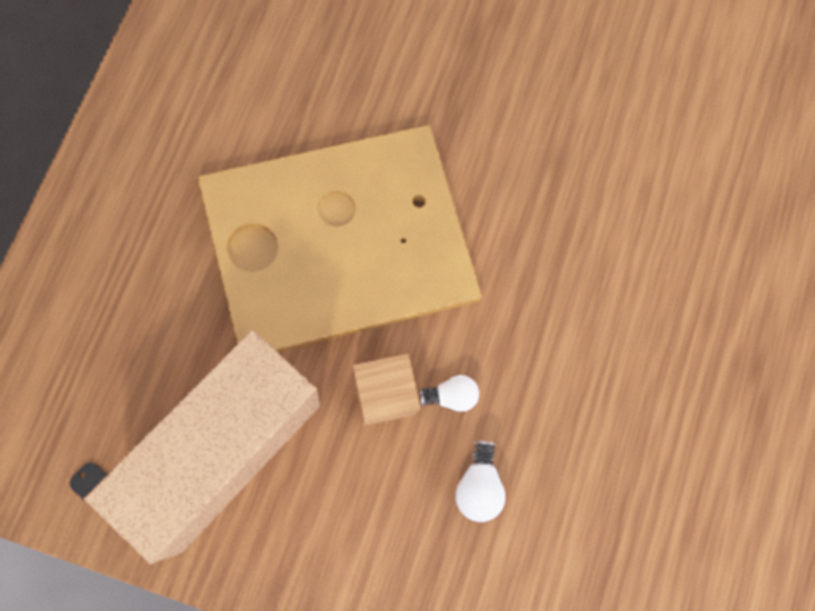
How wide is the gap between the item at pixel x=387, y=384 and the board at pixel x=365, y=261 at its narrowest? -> 2.9 cm.
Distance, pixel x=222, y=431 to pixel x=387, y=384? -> 12.7 cm.
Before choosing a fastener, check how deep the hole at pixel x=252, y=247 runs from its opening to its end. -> 0.9 cm.
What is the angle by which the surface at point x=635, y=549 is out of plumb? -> 90°.
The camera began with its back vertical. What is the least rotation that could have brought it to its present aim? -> 76°.
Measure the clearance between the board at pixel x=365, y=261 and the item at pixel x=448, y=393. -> 5.2 cm.
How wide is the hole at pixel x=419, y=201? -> 1.1 cm.
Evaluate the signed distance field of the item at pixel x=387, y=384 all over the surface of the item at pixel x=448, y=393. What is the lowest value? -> 0.4 cm.
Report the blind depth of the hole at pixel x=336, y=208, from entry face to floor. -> 0.5 cm.
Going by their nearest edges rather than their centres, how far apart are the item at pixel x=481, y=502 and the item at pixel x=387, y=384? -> 4.5 cm.
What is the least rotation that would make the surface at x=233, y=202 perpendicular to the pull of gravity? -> 0°.
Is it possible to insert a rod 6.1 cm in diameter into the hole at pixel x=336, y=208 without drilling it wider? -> No.
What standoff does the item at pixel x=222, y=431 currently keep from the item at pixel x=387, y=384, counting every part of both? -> 2.8 cm.
